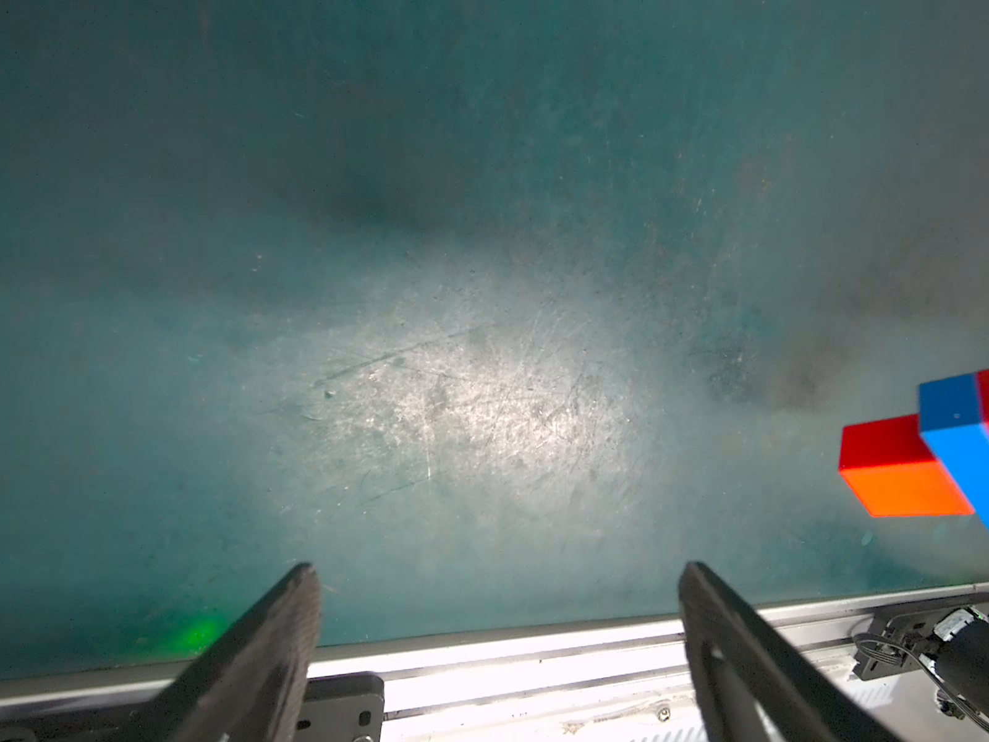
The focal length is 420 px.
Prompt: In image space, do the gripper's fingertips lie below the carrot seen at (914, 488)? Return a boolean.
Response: True

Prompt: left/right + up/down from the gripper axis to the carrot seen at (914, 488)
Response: 6.9 inches to the right, then 1.4 inches down

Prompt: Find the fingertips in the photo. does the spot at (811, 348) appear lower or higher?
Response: Higher

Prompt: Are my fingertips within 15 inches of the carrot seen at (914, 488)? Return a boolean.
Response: True

